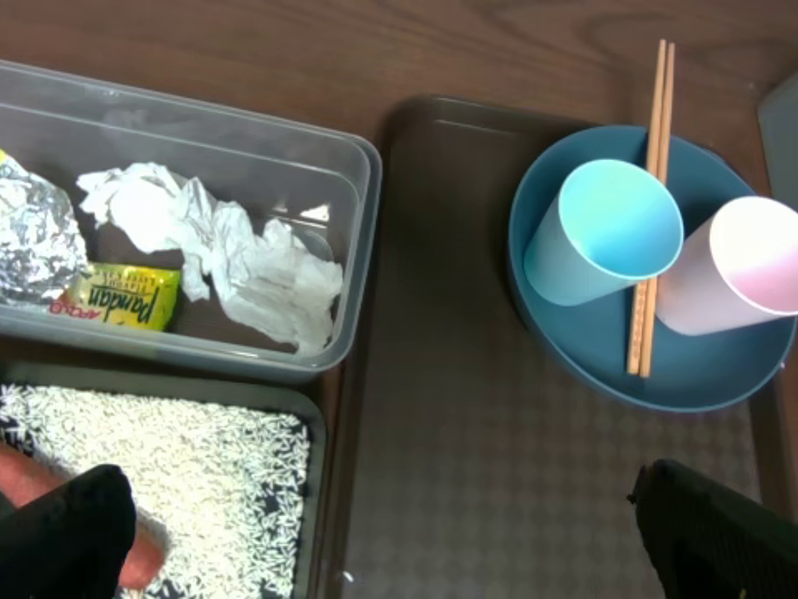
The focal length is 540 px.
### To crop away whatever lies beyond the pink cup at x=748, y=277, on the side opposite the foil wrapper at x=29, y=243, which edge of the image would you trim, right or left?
Right

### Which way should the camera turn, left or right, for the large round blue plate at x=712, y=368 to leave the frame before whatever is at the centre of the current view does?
Left

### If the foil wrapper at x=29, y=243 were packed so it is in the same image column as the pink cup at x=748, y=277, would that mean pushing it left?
No

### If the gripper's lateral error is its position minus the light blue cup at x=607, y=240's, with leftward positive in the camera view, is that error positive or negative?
Positive

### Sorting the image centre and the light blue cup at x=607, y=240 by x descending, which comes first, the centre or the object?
The object

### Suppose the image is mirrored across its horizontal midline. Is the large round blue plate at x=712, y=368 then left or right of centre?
Right

